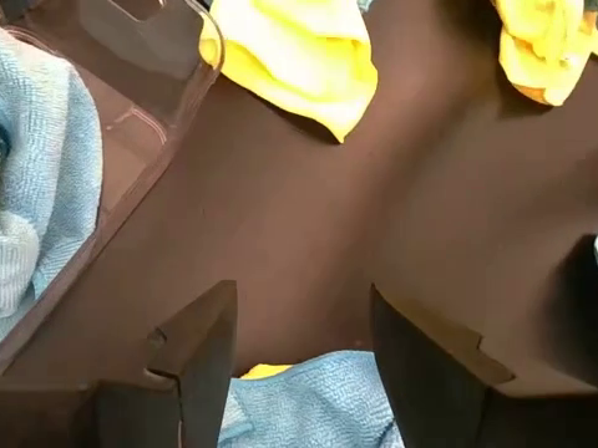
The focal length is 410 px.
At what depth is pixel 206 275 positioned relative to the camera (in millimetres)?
264

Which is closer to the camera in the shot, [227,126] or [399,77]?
[227,126]

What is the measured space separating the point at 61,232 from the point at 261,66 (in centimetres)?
19.5

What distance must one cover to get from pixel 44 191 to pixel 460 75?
1.323ft

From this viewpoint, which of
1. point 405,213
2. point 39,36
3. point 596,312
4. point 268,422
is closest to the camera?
point 268,422

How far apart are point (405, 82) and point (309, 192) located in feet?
0.545

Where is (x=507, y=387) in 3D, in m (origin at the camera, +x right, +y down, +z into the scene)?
(0.029, 0.023, 0.058)

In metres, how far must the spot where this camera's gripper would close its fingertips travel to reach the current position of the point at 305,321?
0.178

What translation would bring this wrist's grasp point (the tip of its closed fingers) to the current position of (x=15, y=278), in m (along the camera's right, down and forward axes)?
(-0.141, 0.007, 0.077)

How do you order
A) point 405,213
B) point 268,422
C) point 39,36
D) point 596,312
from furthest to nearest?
point 596,312
point 405,213
point 39,36
point 268,422

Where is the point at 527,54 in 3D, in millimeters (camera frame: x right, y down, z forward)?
(243, -182, 448)

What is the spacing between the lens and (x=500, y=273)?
36.4 centimetres

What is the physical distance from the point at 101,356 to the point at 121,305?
1.22 inches

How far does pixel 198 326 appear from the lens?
0.238 ft

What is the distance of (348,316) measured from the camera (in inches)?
11.58

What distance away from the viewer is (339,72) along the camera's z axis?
345 millimetres

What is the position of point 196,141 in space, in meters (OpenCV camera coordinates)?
(-0.076, -0.061, 0.293)

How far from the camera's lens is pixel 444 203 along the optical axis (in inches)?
14.35

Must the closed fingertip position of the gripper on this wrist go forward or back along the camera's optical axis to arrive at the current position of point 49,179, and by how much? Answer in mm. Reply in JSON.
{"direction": "forward", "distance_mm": 83}

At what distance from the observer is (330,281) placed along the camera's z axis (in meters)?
0.298

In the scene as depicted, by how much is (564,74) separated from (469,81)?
0.116m

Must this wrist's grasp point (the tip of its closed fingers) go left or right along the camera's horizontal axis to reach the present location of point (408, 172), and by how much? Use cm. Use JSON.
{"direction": "right", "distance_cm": 9.2}

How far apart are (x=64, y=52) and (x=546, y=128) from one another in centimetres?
47.1

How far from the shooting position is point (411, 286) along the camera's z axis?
12.74 inches

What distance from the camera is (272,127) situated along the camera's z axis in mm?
322

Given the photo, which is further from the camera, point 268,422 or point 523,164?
point 523,164
